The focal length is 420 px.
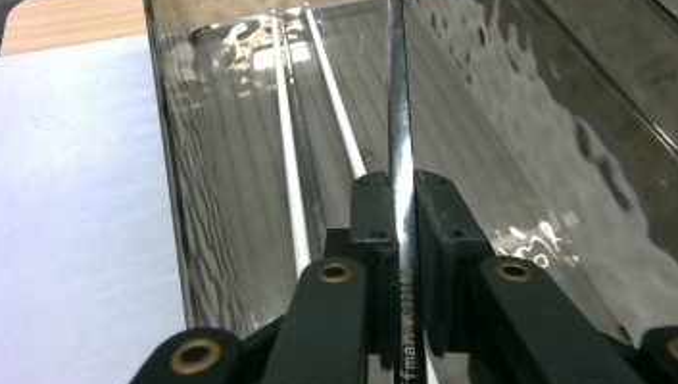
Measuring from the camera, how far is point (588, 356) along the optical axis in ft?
0.165

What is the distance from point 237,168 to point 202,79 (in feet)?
0.224

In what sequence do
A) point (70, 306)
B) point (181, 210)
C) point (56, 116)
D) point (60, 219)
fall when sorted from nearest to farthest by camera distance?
point (181, 210)
point (70, 306)
point (60, 219)
point (56, 116)

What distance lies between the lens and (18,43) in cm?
27.5

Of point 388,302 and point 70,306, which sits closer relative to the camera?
point 388,302

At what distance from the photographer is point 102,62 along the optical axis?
256 mm

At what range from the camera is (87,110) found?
23.7cm

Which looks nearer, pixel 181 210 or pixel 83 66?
pixel 181 210

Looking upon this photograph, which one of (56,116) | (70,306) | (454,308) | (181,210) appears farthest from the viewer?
(56,116)

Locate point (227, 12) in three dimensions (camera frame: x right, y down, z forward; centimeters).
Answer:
(-7.0, -11.4, 26.5)

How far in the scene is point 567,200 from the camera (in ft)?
0.598

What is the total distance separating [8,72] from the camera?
25.3 cm

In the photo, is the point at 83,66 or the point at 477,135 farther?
the point at 83,66

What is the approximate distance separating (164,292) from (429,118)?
0.512 ft

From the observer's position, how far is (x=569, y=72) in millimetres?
158

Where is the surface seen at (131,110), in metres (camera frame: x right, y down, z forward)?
(-0.115, -0.046, 0.237)

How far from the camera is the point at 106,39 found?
0.273 metres

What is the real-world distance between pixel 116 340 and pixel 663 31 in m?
0.256

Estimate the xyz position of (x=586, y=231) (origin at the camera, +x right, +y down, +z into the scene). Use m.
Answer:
(0.110, 0.018, 0.179)

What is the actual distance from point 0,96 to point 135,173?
0.101 meters

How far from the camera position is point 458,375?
16.2 centimetres

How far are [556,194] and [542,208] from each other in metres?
0.011

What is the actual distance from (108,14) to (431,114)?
228 millimetres
